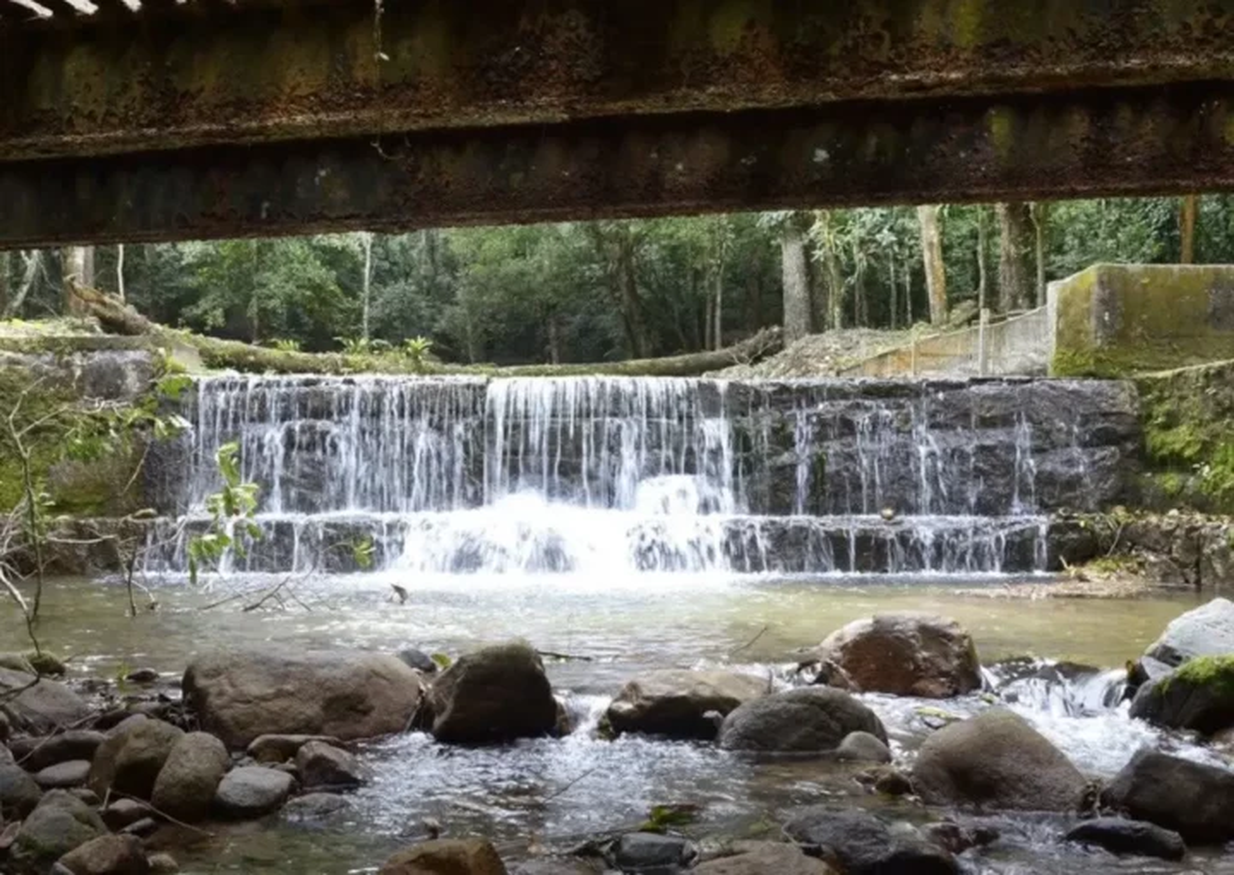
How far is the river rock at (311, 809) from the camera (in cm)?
525.0
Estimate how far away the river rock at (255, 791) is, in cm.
523.4
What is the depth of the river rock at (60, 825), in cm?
456.6
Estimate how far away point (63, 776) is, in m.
5.43
